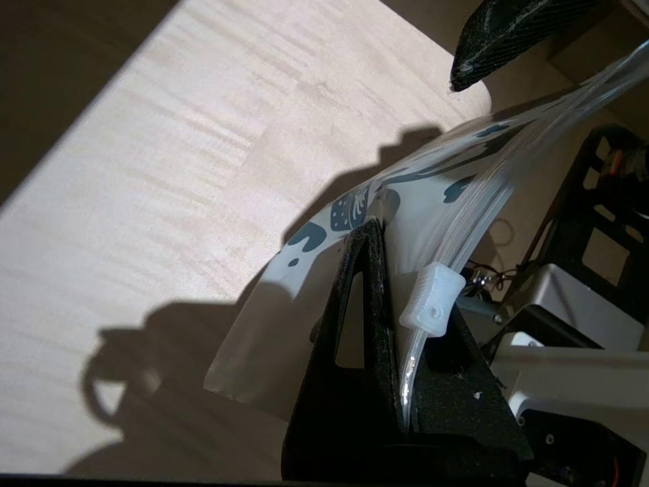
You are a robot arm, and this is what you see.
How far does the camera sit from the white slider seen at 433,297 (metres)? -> 0.083
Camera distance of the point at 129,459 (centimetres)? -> 20.8
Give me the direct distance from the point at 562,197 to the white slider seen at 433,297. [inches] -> 19.7
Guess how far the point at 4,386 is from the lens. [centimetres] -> 20.1
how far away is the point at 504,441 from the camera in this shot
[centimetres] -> 7.2
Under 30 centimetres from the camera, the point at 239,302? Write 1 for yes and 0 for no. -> 1
